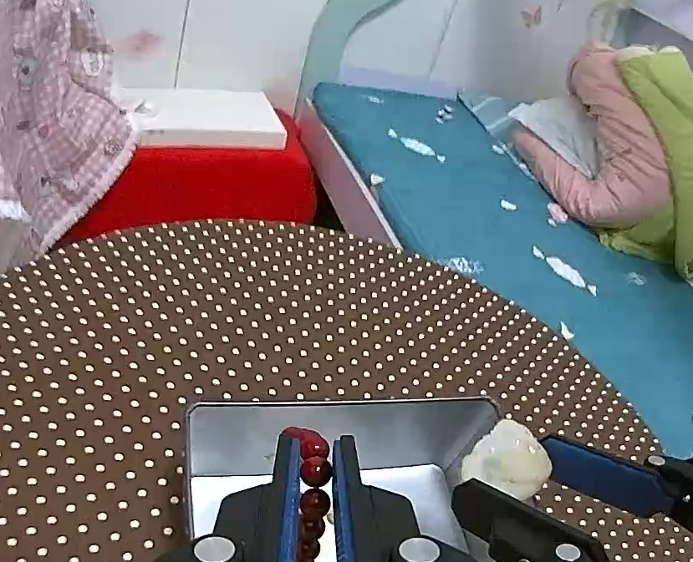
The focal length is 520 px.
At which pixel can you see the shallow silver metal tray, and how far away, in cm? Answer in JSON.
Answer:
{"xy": [231, 420], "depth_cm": 20.3}

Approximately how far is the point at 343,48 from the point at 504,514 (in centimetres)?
153.2

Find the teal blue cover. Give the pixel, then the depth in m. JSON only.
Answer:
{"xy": [481, 186], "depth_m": 1.246}

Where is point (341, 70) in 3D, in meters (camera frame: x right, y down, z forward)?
(-0.009, -0.659, 1.506)

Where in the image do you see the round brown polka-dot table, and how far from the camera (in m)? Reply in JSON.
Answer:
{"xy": [22, 412], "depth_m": 0.231}

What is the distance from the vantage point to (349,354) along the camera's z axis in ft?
1.078

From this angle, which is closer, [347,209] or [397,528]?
[397,528]

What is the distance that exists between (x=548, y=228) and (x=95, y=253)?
3.589ft

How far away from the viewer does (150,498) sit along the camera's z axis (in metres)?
0.221

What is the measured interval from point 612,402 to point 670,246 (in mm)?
1077

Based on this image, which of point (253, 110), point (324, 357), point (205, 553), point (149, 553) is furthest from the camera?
point (253, 110)

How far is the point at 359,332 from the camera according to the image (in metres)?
0.346

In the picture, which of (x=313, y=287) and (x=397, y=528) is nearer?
(x=397, y=528)

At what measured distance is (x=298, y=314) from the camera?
0.345m

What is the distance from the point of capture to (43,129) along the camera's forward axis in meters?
0.979

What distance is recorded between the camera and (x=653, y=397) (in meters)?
0.825

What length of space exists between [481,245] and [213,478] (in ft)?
2.921

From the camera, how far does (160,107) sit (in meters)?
1.254

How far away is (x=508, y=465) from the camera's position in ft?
0.539

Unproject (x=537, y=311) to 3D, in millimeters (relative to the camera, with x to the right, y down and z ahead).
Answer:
(362, 52, 921)
